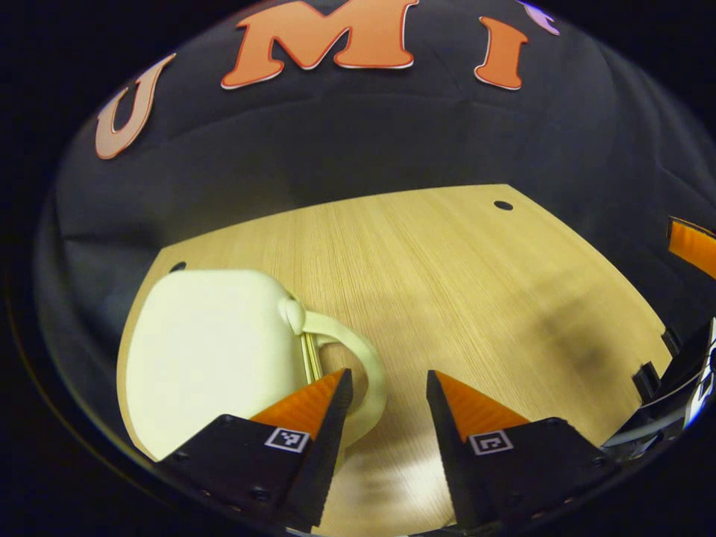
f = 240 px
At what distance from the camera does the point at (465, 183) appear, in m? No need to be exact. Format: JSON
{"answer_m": 0.60}
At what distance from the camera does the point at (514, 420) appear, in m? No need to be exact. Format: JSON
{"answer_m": 0.07}
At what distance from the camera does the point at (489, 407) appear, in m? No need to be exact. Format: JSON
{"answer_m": 0.08}
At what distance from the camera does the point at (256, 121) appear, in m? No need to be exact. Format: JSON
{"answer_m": 0.38}
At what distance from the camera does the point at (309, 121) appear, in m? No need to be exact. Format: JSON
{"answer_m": 0.42}
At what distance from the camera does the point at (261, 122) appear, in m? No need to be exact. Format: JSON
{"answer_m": 0.39}
